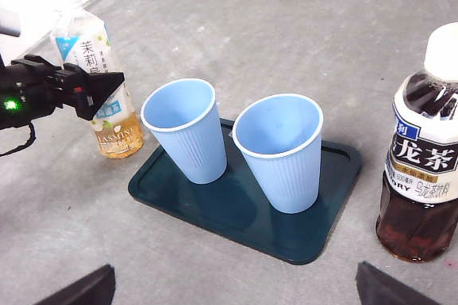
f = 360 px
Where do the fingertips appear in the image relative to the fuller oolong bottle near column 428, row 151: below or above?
below

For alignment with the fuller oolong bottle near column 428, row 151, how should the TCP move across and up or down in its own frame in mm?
118 right / 13 up

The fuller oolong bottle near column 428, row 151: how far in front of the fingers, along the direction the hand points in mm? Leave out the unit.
111

